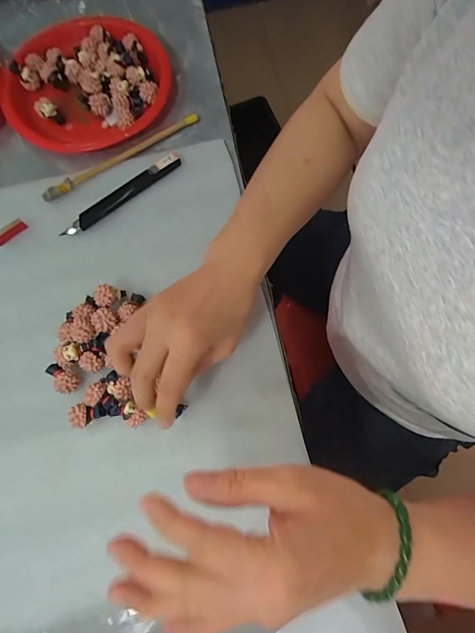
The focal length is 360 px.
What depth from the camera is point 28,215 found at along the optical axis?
1.252 feet

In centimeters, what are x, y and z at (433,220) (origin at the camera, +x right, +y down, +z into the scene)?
(11.9, -5.8, 21.0)

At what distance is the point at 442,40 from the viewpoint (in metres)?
0.198

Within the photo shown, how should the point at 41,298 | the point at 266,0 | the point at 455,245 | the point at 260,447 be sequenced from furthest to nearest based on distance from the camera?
1. the point at 266,0
2. the point at 41,298
3. the point at 260,447
4. the point at 455,245

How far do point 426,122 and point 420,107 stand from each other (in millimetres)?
13

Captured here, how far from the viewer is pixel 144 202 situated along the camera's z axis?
378 millimetres

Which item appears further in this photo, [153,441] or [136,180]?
[136,180]

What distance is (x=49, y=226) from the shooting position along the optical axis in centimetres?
37.6

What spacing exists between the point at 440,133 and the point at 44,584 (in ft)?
1.384

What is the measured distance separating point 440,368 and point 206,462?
198 mm

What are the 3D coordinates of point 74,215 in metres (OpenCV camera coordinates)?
(-0.162, -0.101, 0.375)

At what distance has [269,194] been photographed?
29.2 cm

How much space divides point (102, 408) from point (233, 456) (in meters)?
0.119

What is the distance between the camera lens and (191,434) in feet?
1.017

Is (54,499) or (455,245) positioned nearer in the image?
(455,245)

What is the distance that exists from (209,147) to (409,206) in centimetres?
24.7

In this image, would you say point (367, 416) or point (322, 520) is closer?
point (322, 520)

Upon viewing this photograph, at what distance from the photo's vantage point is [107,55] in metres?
0.418

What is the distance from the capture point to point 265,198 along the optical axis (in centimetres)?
29.1

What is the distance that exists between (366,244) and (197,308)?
0.446ft

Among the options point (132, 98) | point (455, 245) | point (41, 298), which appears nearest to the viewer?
point (455, 245)

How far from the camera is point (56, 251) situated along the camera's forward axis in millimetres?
368

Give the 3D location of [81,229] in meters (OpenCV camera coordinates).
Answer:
(-0.154, -0.086, 0.370)
